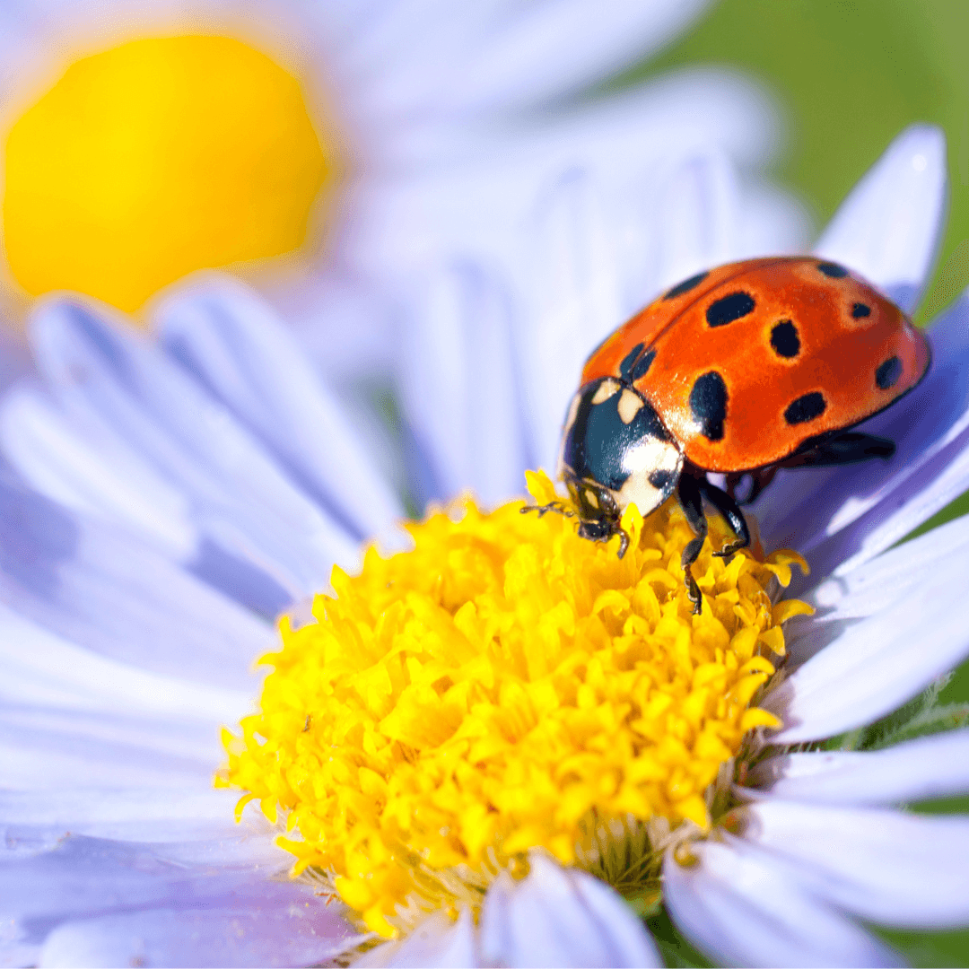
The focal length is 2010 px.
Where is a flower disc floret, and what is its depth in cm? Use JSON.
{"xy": [503, 702], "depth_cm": 3.7}
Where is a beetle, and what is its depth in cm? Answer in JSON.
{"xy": [735, 394], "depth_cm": 3.8}
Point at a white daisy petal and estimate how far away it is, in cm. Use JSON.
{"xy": [190, 445], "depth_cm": 4.8}
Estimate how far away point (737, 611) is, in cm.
3.8
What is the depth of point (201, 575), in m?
0.047
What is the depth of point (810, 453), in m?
0.039
